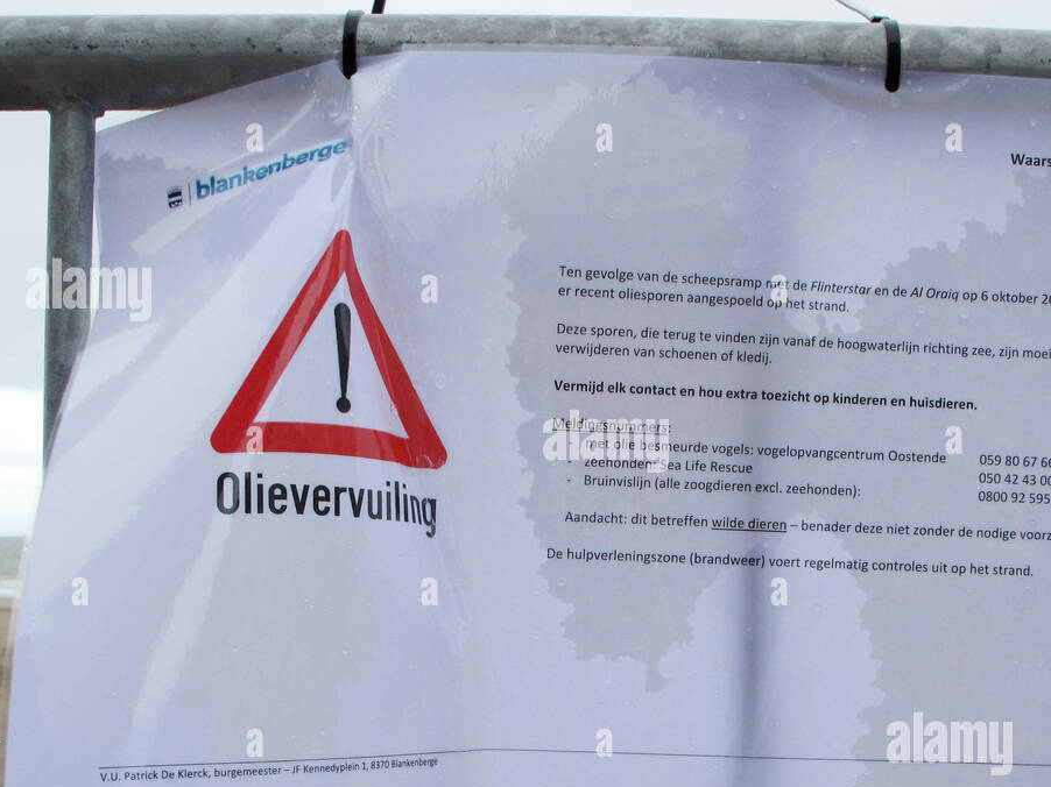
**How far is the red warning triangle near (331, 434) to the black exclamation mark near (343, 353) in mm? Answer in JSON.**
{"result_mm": 32}

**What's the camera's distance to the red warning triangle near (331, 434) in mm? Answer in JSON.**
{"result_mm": 510}

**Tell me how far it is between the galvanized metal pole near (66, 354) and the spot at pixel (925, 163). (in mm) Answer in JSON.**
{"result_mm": 336}

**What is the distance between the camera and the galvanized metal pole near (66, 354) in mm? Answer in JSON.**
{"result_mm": 519}

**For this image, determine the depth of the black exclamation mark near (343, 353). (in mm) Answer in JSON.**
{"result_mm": 517}

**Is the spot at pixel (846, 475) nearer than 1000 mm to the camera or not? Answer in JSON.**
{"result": true}

